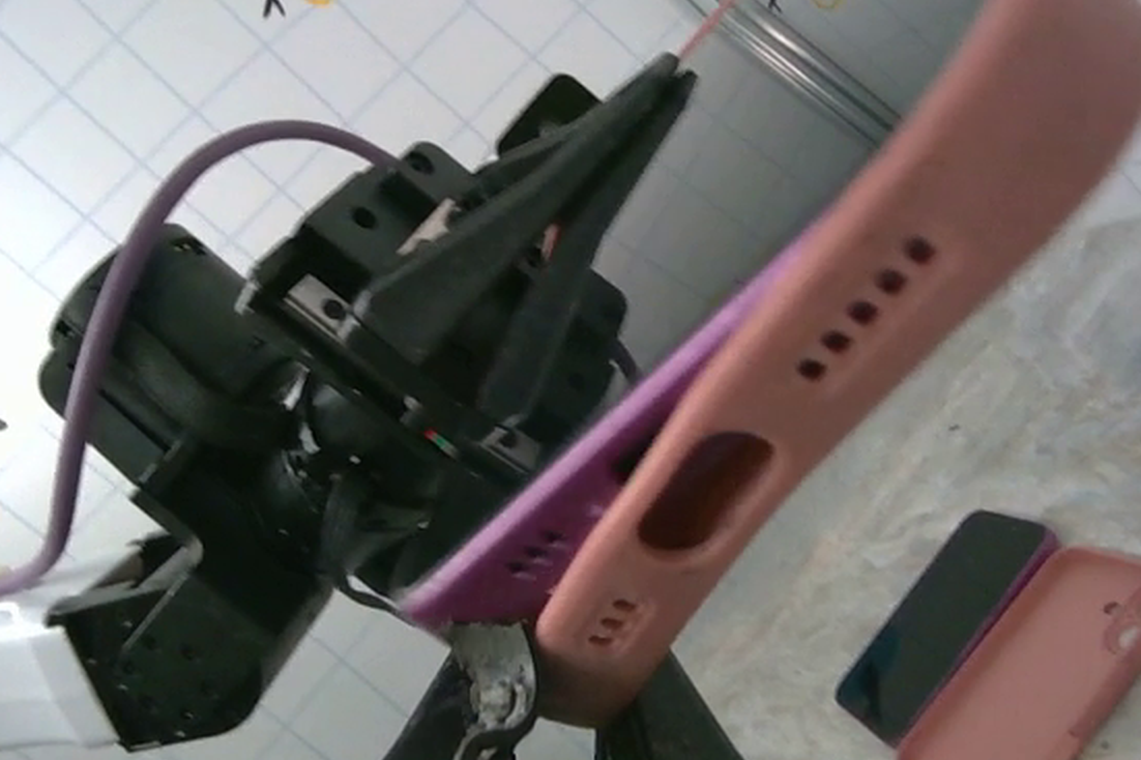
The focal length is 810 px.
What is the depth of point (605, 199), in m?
0.16
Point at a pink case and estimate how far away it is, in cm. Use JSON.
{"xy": [949, 195], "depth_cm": 4.9}
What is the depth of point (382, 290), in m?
0.17
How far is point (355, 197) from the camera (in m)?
0.21
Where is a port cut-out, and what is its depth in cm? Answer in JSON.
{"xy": [707, 493], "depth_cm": 6.3}
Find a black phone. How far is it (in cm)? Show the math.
Pixel: (941, 622)
Edge pixels: (861, 720), (1022, 518)
Size in the image = √((1022 - 861)² + (720 - 518)²) = 258 px
True size ≈ 14.6 cm
Distance = focal length · true size / size in the image = 810 · 14.6 / 258 = 45.8 cm
